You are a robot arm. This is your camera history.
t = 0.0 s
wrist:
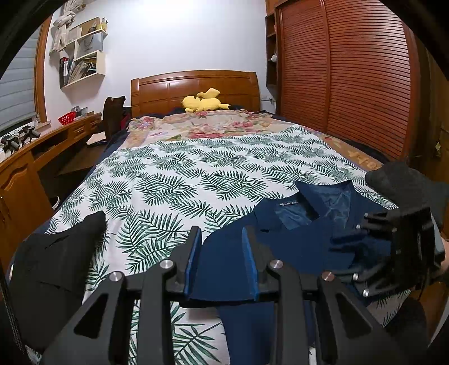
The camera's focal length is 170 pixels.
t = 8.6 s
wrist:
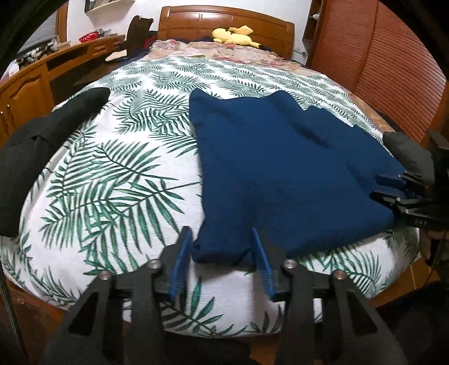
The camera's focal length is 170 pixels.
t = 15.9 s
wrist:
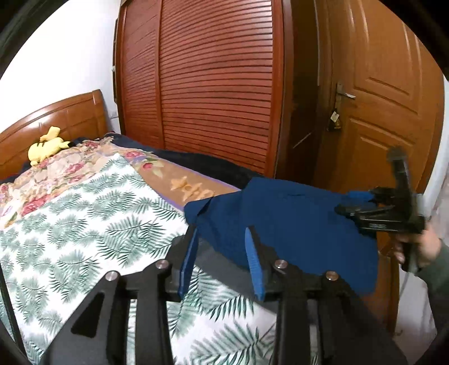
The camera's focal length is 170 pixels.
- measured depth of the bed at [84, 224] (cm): 42.4
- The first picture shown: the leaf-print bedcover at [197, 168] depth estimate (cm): 60.8
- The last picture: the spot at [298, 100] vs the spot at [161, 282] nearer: spot at [161, 282]
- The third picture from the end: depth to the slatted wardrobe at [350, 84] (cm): 72.5
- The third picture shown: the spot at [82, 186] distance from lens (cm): 60.9
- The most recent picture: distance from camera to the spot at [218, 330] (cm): 21.8
